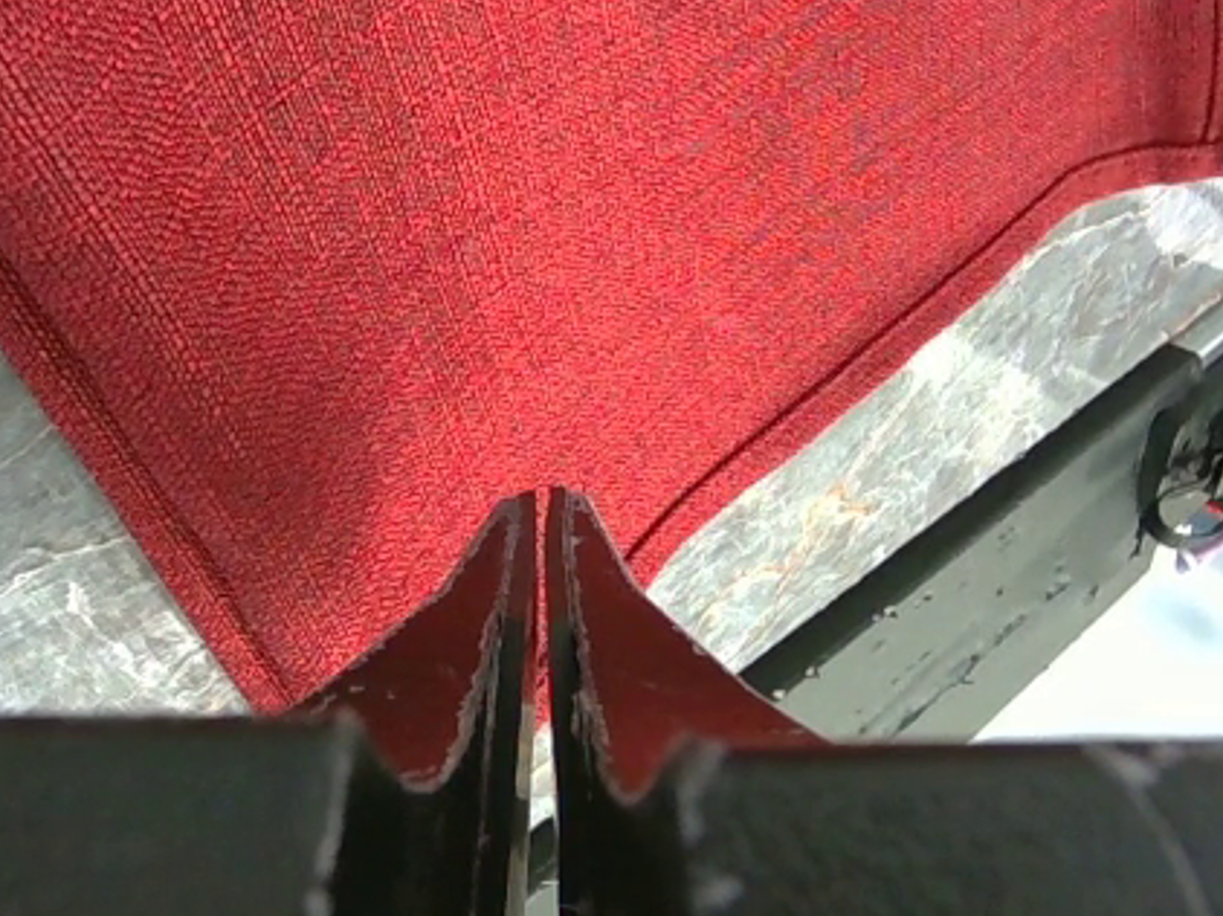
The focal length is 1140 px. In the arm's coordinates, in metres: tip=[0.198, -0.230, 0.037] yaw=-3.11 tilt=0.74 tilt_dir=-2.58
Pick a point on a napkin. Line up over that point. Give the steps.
Napkin: pixel (482, 59)
Spot straight below the gripper: (426, 431)
Offset right in the picture ~ 0.012 m
Offset up in the picture ~ 0.053 m
Picture right, in the arm's axes = (cos(yaw), sin(yaw)) = (cos(-3.11), sin(-3.11)) = (-1.000, -0.032)
Picture up, in the arm's axes = (-sin(yaw), cos(yaw)) = (0.032, -1.000)
Move = offset right * picture right + offset up * picture up = 0.012 * (-1.000, -0.032) + 0.053 * (0.032, -1.000) = (-0.010, -0.053) m
New position = tip + move = (0.198, -0.230) + (-0.010, -0.053) = (0.188, -0.283) m
Length of the move = sqrt((-0.010)**2 + (-0.053)**2) = 0.054 m
Lined up before moving (within 0.02 m)? 0.054 >= 0.02, so no
